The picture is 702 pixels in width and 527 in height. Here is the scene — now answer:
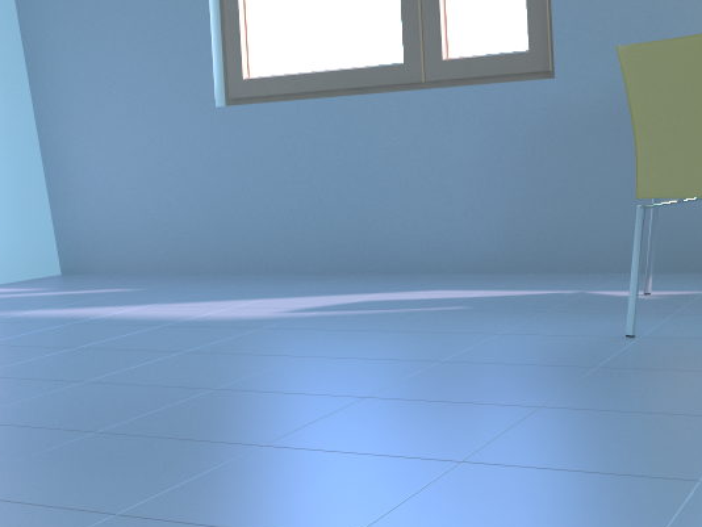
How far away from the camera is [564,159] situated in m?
4.25

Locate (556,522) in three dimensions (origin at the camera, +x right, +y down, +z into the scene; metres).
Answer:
(0.26, 0.32, 1.49)

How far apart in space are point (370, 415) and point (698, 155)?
1039mm

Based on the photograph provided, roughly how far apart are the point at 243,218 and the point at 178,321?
4.57ft

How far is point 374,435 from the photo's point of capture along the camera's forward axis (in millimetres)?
1991

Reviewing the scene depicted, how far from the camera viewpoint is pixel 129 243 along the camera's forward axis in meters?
5.18

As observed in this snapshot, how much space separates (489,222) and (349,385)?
6.84ft

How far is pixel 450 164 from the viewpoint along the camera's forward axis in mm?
4452

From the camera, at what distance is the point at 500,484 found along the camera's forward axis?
167cm

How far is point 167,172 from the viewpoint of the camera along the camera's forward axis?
5.05 m

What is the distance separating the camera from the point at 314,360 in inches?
108

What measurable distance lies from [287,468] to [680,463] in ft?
1.91

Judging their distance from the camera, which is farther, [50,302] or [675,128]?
[50,302]

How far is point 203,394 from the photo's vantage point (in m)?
2.41

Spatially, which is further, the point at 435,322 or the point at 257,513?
the point at 435,322

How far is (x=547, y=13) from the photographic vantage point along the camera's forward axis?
4273 mm

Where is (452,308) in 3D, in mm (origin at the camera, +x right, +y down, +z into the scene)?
(305, 133, 3523)

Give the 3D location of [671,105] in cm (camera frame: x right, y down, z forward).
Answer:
(73, -36, 267)

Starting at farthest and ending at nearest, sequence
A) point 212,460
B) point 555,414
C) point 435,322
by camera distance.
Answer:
point 435,322 → point 555,414 → point 212,460

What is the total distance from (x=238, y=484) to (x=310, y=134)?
309 cm

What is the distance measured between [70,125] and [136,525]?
3959mm

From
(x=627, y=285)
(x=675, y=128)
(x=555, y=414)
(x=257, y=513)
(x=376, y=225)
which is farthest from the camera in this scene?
(x=376, y=225)

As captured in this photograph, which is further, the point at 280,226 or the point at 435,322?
the point at 280,226
